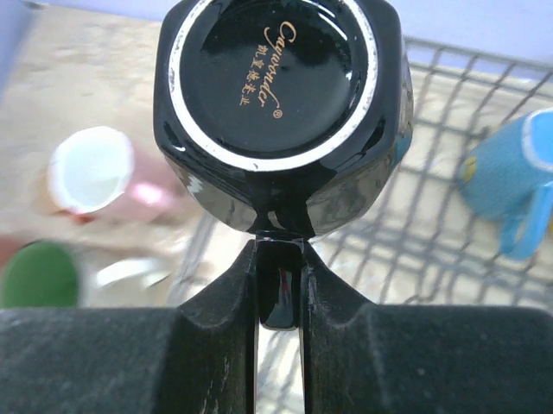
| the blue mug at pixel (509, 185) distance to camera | 10.4in |
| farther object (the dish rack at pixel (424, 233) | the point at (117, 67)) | the point at (117, 67) |
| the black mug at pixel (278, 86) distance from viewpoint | 2.8in |
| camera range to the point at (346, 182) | 3.1in |
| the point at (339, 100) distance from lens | 2.8in |
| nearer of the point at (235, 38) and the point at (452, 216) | the point at (235, 38) |
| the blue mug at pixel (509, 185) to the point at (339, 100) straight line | 10.1in |
